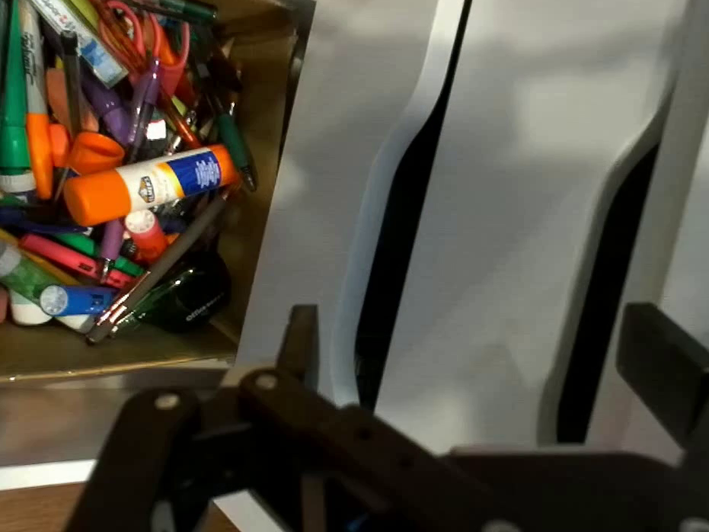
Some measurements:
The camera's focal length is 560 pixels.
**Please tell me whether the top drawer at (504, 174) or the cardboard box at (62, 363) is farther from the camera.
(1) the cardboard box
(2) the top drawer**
1

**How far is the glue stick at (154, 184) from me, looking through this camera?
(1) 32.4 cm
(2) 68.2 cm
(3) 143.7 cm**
1

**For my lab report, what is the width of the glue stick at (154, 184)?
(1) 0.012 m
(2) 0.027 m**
2

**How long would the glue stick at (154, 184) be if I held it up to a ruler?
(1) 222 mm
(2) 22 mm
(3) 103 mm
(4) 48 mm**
3

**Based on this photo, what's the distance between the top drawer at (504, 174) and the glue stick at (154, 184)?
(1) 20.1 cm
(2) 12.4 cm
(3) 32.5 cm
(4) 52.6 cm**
1

